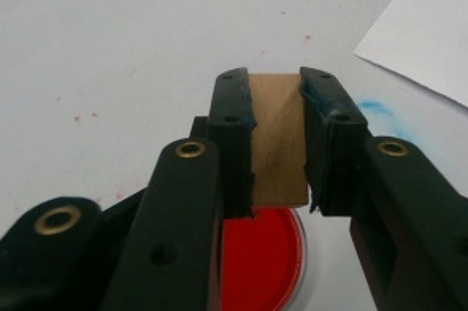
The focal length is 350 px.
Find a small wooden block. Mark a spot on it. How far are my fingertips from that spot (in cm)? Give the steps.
Where the fingertips would meet: at (270, 105), depth ≈ 10.8 cm
Small wooden block: at (276, 135), depth ≈ 10.5 cm
Forward = object depth - fingertip depth = 10.5 - 10.8 = -0.3 cm
Right of the fingertips ≈ 0.2 cm
Down from the fingertips ≈ 0.9 cm
Distance = √(forward² + right² + down²) = √((-0.3)² + 0.2² + 0.9²) = 1.0 cm
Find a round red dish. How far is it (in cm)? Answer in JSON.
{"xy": [264, 240], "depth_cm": 17.3}
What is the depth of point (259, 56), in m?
0.240
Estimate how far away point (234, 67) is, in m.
0.238
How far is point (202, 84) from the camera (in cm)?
23.4
